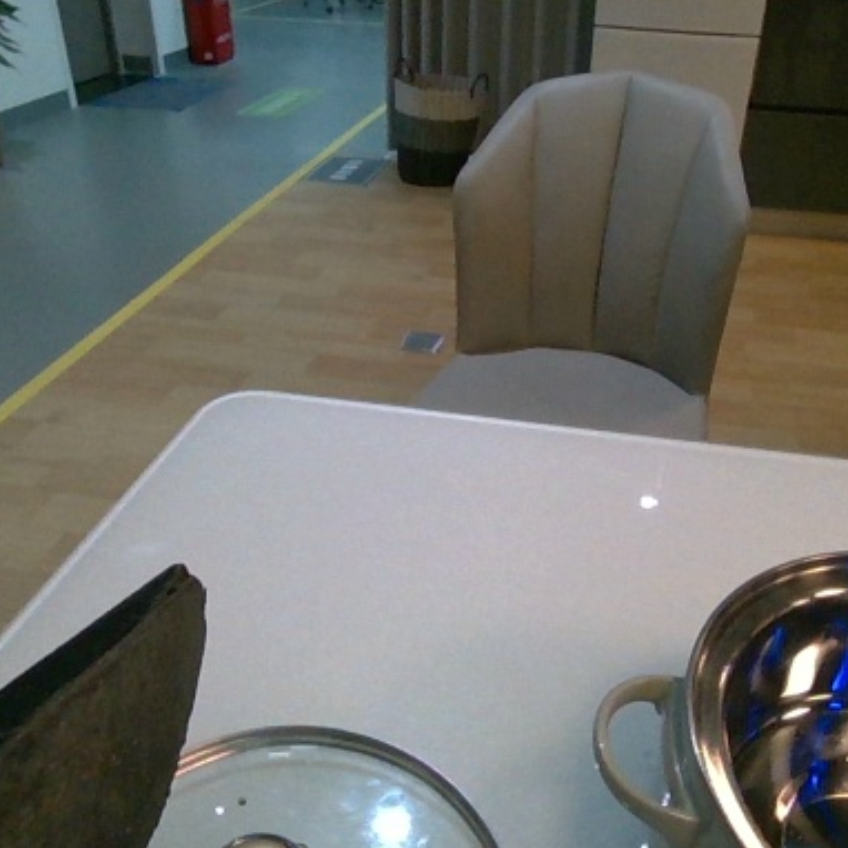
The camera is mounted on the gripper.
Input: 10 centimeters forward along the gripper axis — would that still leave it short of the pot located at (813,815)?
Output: Yes.
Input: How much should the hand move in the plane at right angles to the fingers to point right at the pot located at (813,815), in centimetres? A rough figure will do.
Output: Right: 15 centimeters and down: 31 centimeters.
